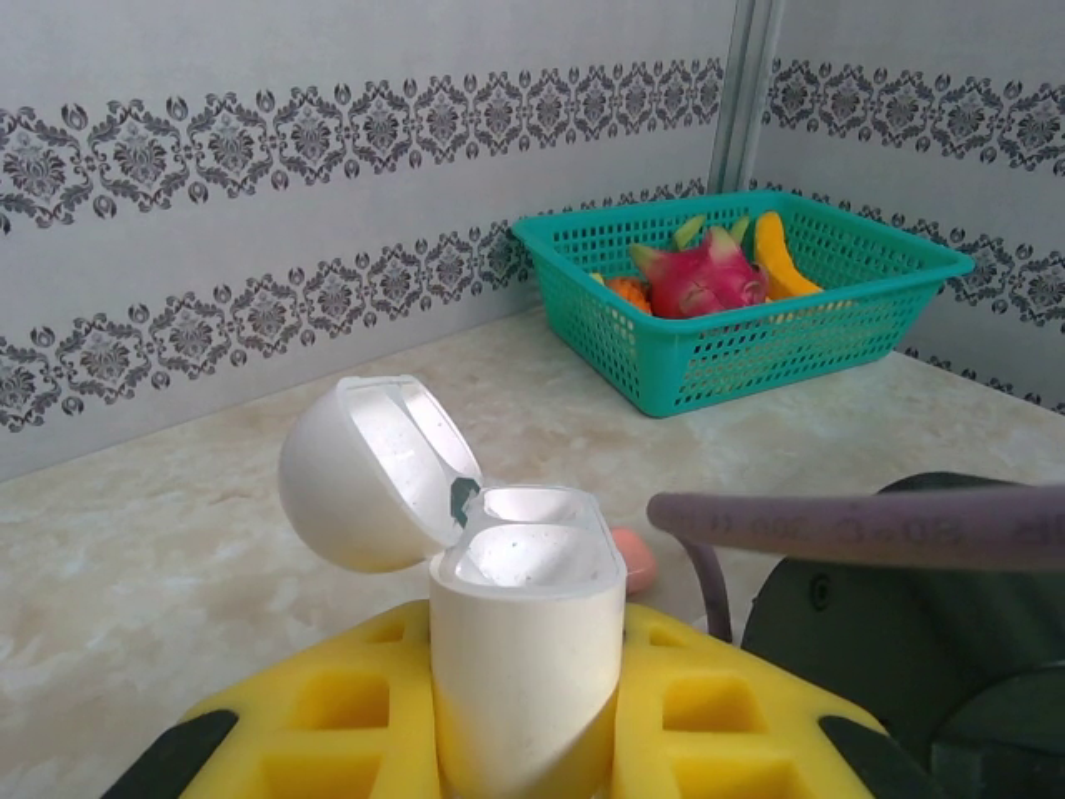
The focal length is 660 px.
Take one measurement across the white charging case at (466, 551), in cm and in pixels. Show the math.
True span ≈ 5.7 cm
Edges: (362, 379), (594, 761)
Span in the image = √((594 − 362)² + (761 − 379)²) = 447 px
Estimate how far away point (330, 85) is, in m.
0.489
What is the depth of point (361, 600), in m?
0.379
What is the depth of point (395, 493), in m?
0.086
